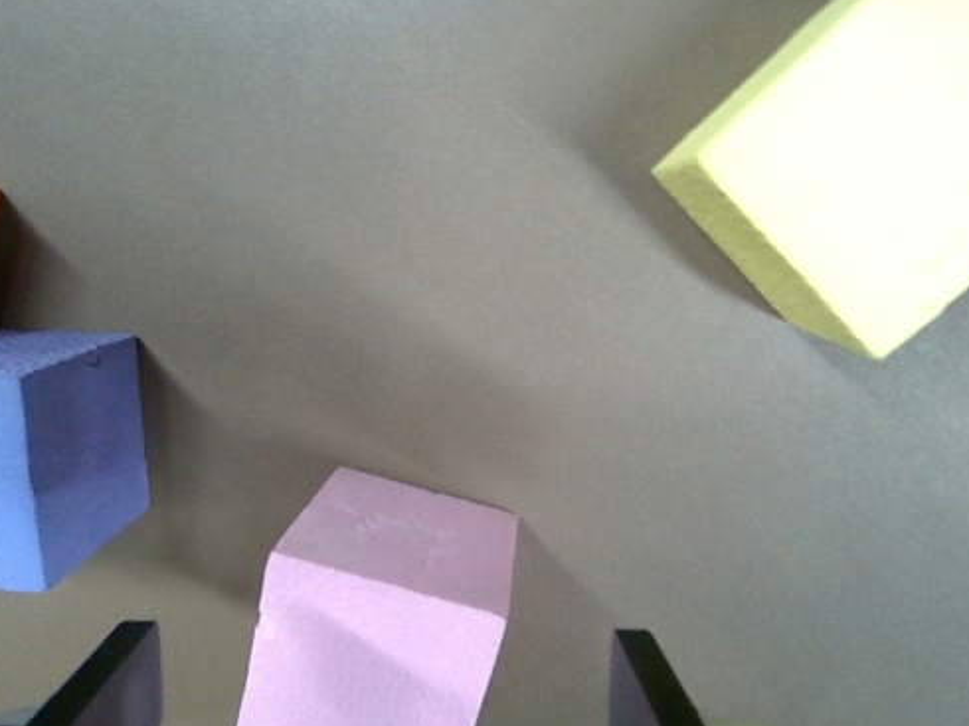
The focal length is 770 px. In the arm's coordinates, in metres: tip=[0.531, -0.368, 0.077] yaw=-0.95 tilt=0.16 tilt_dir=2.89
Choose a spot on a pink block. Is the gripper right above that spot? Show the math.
Pink block: pixel (386, 588)
Spot straight below the gripper: (402, 621)
Gap right in the image ~ -0.004 m
Gap up in the image ~ 0.009 m
Image right, in the arm's axes = (cos(yaw), sin(yaw)) = (cos(-0.95), sin(-0.95)) = (0.582, -0.813)
Image up, in the arm's axes = (-sin(yaw), cos(yaw)) = (0.813, 0.582)
Move = gap right * image right + gap up * image up = -0.004 * (0.582, -0.813) + 0.009 * (0.813, 0.582) = (0.005, 0.008) m
New position = tip + move = (0.531, -0.368) + (0.005, 0.008) = (0.536, -0.360) m
Length of the move = sqrt(0.005**2 + 0.008**2) = 0.009 m
Lined up (within 0.02 m)? 0.009 < 0.02, so yes
